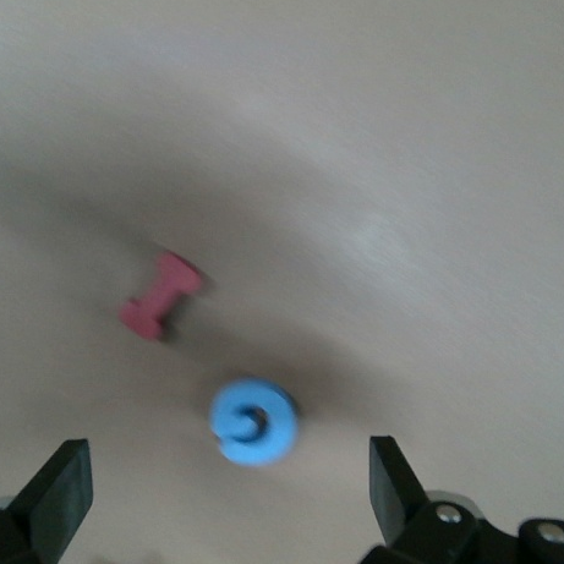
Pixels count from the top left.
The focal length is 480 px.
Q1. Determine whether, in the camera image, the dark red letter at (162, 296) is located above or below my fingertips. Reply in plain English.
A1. In the camera image, the dark red letter at (162, 296) is above the fingertips.

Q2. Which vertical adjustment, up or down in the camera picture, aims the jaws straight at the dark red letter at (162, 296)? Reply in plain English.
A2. To point right at the dark red letter at (162, 296), the image-frame shift for the gripper is up.

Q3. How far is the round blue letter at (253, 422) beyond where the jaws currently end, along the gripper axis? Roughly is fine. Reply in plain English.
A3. Moving straight along its axis, the tool tip reaches the level of the round blue letter at (253, 422) after 2 centimeters.

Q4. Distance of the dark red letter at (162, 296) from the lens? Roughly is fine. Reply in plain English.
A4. The dark red letter at (162, 296) sits 18 centimeters from the camera.

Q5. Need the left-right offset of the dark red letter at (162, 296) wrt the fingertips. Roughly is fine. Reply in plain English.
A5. The off-center distance of the dark red letter at (162, 296) from the gripper centerline is 3 centimeters to the left.

